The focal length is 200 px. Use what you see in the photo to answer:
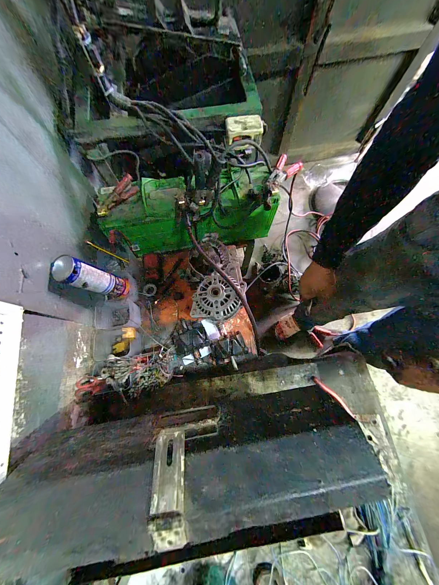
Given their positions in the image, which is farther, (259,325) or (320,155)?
(320,155)

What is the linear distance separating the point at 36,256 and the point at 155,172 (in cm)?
45.7

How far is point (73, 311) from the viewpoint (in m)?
0.540

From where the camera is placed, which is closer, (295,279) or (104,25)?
(104,25)

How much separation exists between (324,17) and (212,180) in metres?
0.827

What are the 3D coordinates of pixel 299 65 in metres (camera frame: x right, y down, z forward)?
(0.350, -0.994, 0.898)

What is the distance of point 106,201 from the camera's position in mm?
648

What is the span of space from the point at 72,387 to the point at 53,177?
0.554 metres

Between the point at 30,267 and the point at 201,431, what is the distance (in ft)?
1.533

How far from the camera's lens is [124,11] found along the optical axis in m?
0.574

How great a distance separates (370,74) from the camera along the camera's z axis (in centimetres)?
104.7

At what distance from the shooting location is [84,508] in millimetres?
239

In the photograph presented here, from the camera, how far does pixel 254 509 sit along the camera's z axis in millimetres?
229

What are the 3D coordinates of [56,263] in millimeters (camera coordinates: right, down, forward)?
(-368, -65, 460)

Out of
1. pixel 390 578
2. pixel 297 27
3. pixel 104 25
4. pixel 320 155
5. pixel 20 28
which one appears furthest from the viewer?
pixel 320 155

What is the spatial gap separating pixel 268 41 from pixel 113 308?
1.108m

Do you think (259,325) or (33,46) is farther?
(259,325)

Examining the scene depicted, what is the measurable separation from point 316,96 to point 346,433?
150.0cm

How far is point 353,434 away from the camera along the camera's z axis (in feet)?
0.861

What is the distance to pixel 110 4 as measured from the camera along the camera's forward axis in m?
0.560

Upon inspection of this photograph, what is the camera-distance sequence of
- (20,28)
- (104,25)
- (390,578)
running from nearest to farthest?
1. (390,578)
2. (20,28)
3. (104,25)

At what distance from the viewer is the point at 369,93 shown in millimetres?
1137

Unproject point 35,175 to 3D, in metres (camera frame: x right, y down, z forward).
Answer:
(-0.440, -0.280, 0.491)
